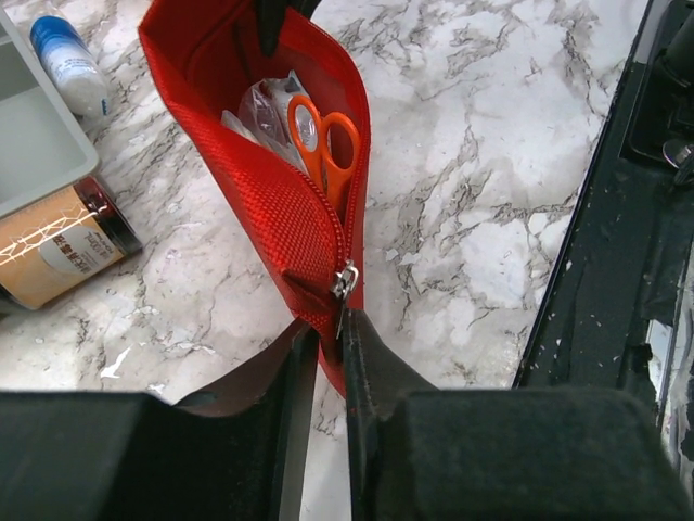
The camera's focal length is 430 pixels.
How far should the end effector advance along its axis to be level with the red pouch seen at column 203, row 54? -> About 9.9 centimeters.
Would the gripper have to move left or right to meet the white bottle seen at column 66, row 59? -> Left, as far as I can tell.
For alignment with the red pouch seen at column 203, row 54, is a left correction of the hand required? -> Yes.
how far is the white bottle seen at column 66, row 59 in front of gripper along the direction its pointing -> 19.6 centimeters or so.
